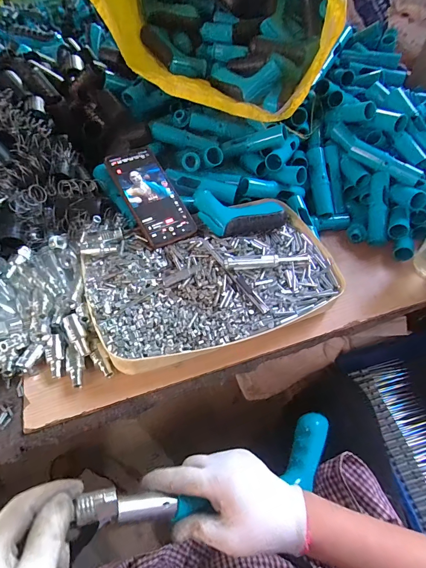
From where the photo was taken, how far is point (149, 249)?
1.552 ft

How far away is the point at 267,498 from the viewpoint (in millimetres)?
309

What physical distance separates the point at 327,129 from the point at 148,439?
2.829 feet

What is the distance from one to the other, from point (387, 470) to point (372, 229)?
39.0 centimetres

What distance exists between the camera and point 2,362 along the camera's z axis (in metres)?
0.389

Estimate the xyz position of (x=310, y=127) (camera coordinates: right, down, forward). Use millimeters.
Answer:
(187, -301, 631)

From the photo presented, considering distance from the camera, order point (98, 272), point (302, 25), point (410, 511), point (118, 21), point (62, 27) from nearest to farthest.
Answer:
point (98, 272) < point (410, 511) < point (118, 21) < point (302, 25) < point (62, 27)

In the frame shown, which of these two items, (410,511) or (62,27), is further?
(62,27)

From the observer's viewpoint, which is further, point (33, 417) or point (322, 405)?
point (322, 405)

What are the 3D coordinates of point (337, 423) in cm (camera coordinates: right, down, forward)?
(21.0, 23.5, 55.4)

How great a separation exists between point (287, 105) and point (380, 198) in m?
0.221

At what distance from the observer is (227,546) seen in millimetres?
289

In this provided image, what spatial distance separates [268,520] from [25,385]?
0.302 metres

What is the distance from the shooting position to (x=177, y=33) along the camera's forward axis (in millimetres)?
651

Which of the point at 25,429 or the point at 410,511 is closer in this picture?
the point at 25,429

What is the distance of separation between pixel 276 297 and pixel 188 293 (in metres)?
0.121

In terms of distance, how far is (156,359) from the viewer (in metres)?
0.377

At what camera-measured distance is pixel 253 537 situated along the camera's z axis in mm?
284

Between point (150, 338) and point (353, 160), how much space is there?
47.3 cm

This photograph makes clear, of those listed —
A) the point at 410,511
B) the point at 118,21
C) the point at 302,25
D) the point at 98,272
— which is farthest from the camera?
the point at 302,25

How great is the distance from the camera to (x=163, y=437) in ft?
2.955

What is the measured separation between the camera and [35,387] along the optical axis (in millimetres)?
386

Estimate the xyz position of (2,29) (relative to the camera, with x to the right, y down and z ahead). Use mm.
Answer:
(-1123, -1355, 1742)
